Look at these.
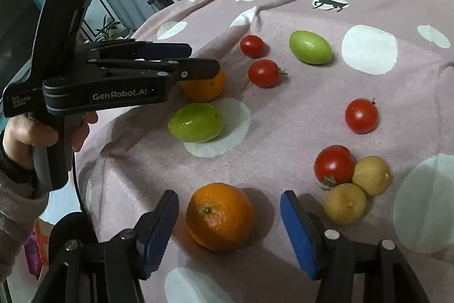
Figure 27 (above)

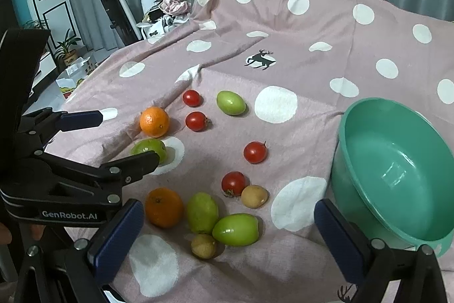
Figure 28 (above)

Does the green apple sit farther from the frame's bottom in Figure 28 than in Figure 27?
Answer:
no
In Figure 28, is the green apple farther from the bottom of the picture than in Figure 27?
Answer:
no
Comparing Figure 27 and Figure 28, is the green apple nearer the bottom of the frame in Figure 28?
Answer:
yes
